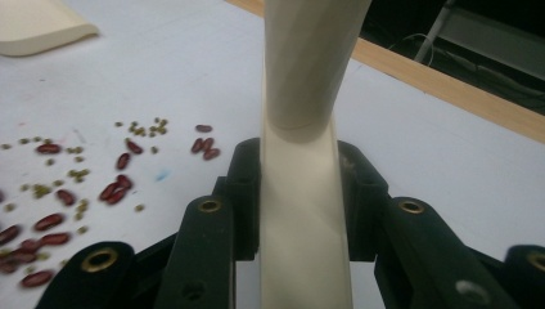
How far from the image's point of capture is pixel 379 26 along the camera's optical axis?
163.6 centimetres

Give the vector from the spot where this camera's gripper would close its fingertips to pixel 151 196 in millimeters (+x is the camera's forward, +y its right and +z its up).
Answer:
(95, -99, -22)

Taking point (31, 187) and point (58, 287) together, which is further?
point (31, 187)

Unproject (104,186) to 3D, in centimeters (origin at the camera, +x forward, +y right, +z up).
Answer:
(20.8, -12.5, -2.3)

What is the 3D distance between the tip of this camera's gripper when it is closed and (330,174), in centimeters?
2.3

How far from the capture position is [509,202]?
23.4cm

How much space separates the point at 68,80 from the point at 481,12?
1.580m

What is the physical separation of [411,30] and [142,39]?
5.145ft

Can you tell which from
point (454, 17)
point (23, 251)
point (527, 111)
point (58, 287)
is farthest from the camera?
point (454, 17)

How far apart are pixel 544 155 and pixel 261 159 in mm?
325

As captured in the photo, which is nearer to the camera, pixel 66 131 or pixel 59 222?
pixel 59 222

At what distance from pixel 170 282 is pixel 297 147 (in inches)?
2.40

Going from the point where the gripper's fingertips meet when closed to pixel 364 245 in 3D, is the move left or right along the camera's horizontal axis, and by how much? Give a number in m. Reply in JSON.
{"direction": "right", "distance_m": 0.019}

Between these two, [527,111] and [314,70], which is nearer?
[314,70]

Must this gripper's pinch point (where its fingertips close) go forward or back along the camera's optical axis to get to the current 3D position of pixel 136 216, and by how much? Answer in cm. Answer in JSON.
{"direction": "forward", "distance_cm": 8.3}

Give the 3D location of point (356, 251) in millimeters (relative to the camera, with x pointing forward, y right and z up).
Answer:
(84, 26, -29)

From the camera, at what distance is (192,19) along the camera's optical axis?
0.383 m

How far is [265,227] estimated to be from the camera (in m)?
0.084

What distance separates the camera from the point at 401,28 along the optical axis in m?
1.541

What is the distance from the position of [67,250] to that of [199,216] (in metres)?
0.161

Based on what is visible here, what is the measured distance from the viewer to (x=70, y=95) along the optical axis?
0.879 ft

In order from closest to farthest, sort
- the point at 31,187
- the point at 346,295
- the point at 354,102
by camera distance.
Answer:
the point at 346,295 < the point at 31,187 < the point at 354,102

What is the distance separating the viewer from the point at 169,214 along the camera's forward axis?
0.653 ft

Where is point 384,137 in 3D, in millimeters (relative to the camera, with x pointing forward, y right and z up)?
(269, 110, 18)

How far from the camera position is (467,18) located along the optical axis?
4.151ft

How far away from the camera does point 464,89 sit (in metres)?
0.362

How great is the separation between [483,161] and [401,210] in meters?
0.252
